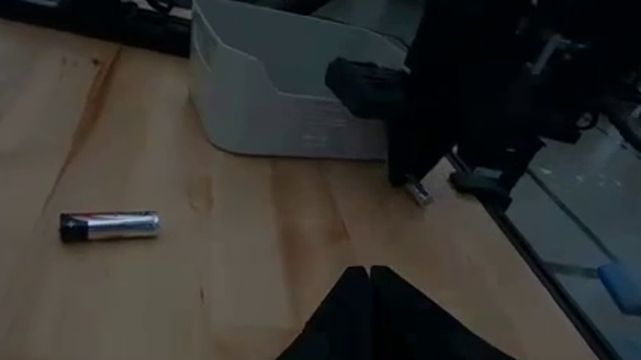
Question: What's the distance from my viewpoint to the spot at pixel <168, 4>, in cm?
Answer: 53

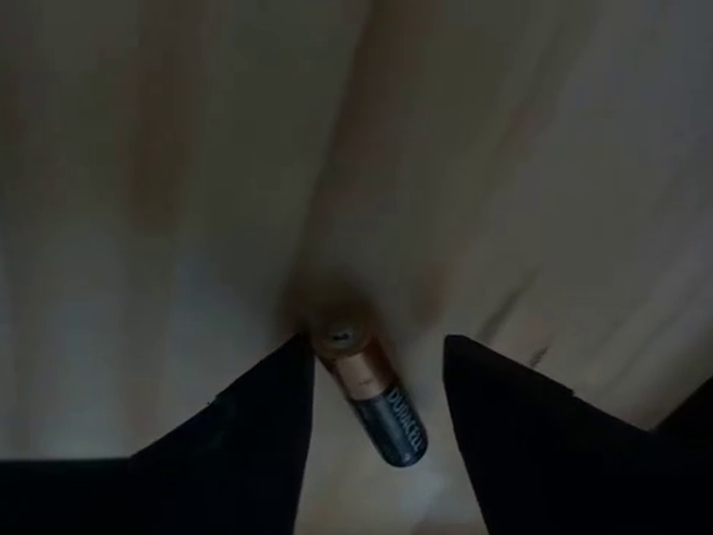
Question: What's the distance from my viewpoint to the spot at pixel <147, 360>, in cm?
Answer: 10

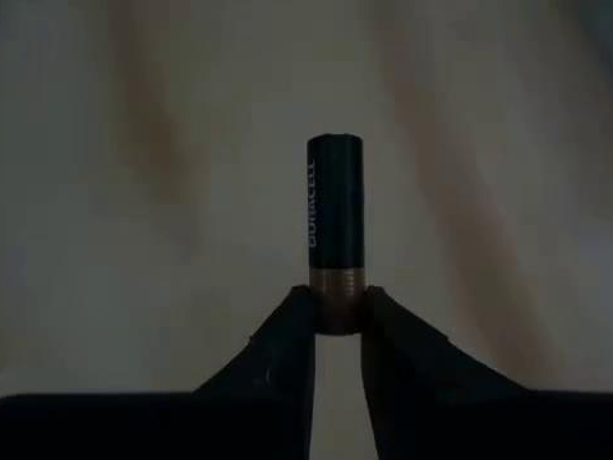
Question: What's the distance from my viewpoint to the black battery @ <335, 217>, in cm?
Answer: 10

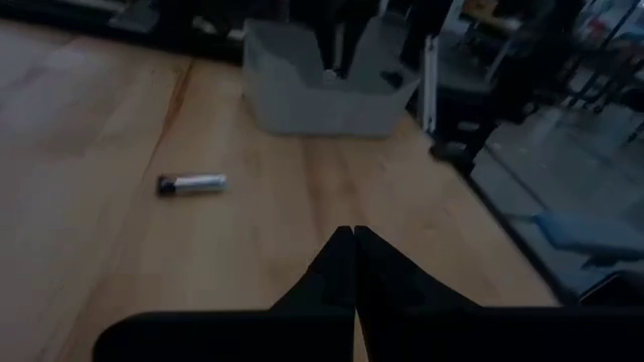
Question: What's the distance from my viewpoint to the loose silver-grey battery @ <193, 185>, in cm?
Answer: 25

